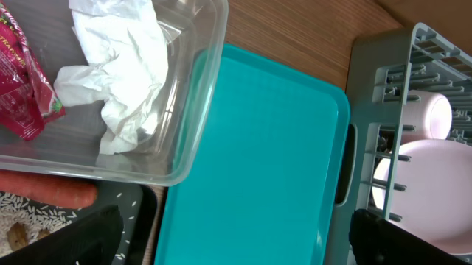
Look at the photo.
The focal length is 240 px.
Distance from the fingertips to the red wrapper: 227 millimetres.
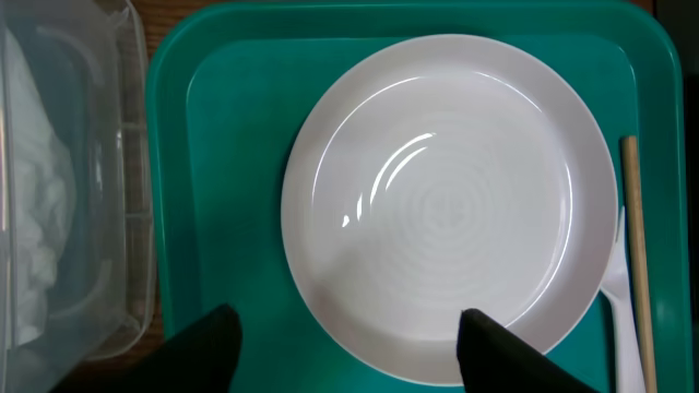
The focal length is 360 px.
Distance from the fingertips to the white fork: 202 millimetres.
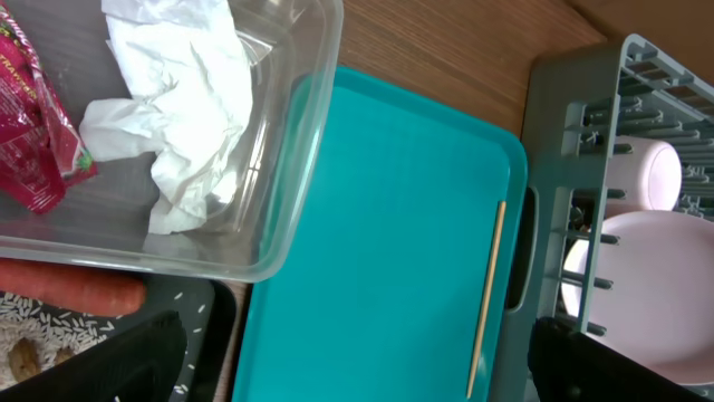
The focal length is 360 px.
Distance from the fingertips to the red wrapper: 229 millimetres.
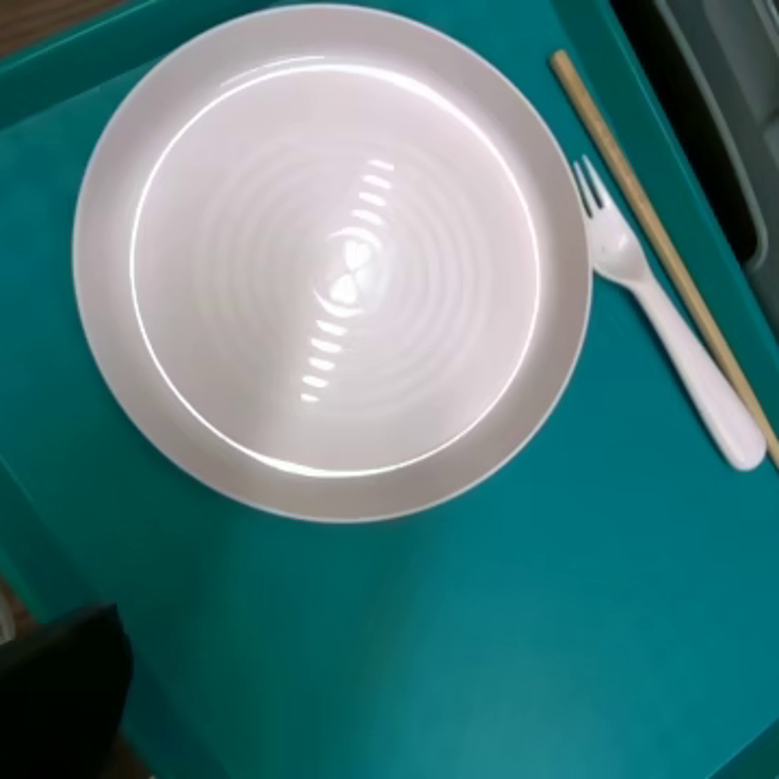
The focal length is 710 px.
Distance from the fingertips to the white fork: 231 millimetres.
